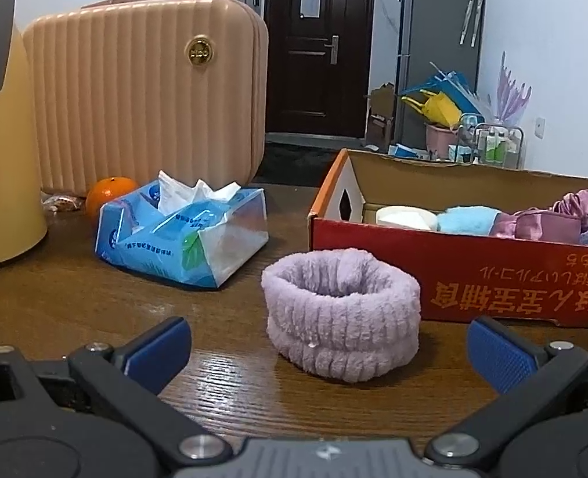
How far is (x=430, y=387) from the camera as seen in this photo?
23.6 centimetres

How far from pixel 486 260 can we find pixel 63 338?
29.1cm

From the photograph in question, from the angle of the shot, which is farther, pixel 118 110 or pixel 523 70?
pixel 523 70

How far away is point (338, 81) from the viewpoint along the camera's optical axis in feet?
14.788

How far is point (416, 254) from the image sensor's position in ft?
0.911

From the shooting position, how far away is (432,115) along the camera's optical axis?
247.7 centimetres

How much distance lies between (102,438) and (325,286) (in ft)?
0.715

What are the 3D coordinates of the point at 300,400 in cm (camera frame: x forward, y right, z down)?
(23.0, 0.2, 8.9)

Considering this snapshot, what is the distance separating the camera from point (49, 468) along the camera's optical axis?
0.051 meters

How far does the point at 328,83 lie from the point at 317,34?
0.568 meters

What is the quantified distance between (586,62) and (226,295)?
1503mm

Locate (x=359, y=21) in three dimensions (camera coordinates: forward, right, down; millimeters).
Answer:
(4202, 666, -2318)

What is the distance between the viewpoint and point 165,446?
0.063 metres

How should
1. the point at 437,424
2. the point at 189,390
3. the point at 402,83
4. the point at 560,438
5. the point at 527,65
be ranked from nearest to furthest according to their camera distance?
the point at 560,438
the point at 437,424
the point at 189,390
the point at 527,65
the point at 402,83

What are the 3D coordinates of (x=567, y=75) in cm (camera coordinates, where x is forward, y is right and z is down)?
(132.5, 103.3, -61.3)

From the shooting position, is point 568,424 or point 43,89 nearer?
point 568,424

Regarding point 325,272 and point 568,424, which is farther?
point 325,272

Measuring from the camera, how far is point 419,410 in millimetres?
219

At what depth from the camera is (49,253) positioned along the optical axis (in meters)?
0.375

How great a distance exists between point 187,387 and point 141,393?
168mm

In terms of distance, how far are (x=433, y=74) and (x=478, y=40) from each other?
40.6 cm

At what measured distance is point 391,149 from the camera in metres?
2.932

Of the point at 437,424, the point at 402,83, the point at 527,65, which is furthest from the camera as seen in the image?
the point at 402,83
